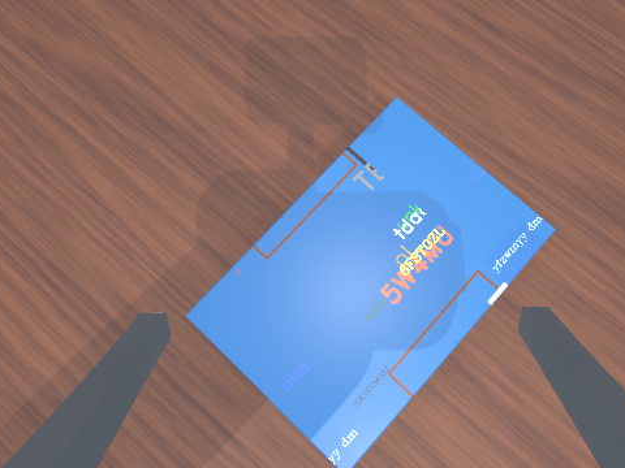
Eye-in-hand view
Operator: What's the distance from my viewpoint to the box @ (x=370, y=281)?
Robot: 176 mm
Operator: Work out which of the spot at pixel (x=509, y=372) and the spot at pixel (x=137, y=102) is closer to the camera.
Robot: The spot at pixel (x=509, y=372)
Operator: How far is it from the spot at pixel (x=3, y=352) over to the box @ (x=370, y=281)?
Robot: 217 mm
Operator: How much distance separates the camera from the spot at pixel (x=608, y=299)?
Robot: 216 mm
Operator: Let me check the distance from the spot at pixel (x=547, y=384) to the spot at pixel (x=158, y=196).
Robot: 250 mm
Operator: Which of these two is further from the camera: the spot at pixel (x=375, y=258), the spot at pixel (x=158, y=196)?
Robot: The spot at pixel (x=158, y=196)
